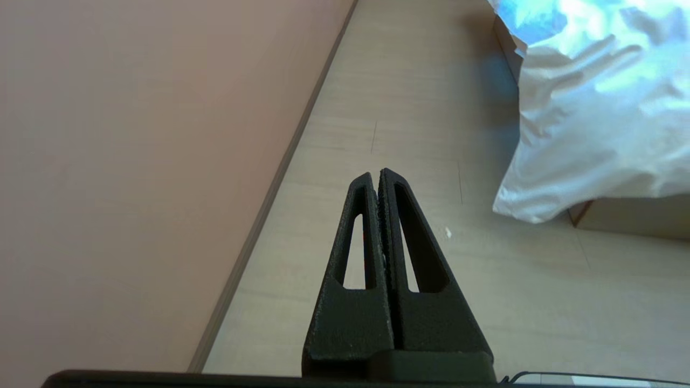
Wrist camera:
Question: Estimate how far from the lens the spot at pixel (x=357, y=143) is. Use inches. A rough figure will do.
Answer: 51

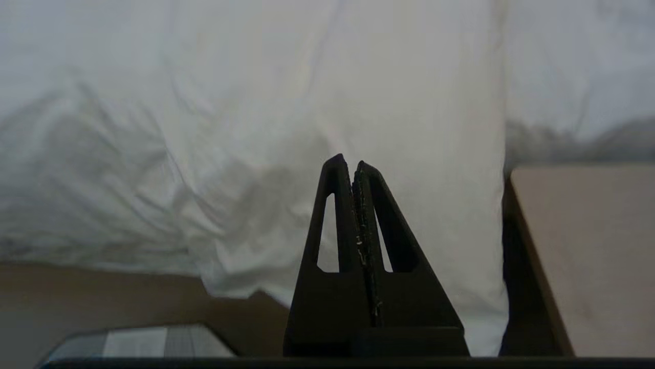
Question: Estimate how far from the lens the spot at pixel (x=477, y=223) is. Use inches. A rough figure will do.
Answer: 14

